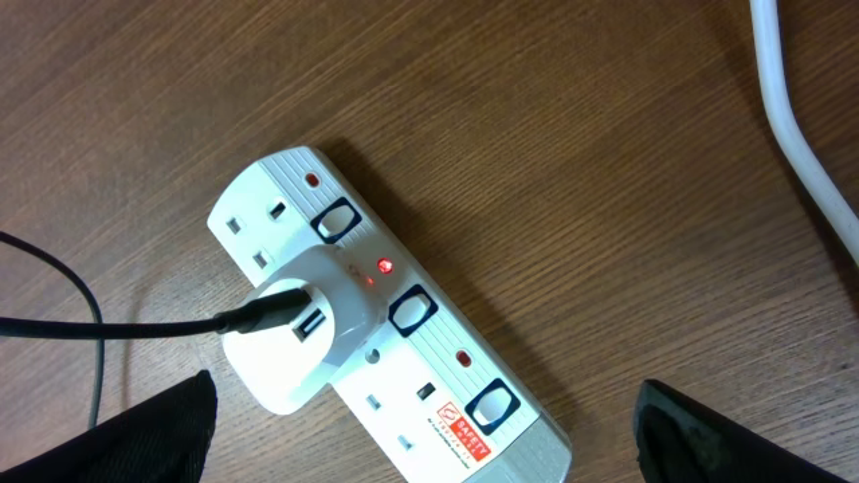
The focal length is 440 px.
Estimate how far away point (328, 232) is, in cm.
20.0
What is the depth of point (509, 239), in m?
0.205
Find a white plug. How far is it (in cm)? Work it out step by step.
Position in the image: (287, 357)
Endpoints: (242, 379), (361, 274)
Size in pixels = √((361 - 242)² + (379 - 274)²) = 159 px
Physical size ≈ 6.7 cm
Depth = focal length × physical size / size in pixels = 440 × 6.7 / 159 = 18.5 cm
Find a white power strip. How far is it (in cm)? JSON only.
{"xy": [461, 427], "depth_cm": 18.8}
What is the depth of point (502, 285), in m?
0.207
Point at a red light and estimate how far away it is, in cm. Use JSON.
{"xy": [385, 266], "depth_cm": 20.0}
